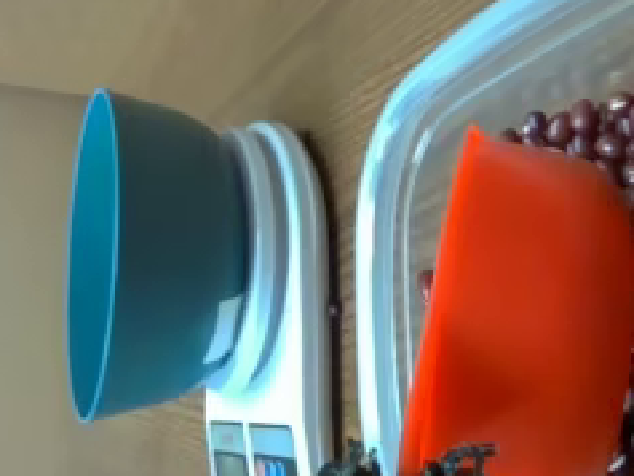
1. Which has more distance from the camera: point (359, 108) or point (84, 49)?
point (84, 49)
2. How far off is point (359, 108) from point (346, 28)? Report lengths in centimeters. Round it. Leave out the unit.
5
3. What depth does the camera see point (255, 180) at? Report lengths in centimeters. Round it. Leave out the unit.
43
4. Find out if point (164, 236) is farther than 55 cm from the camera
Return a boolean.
False
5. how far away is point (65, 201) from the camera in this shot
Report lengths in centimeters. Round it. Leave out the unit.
123
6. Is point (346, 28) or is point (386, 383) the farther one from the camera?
point (346, 28)
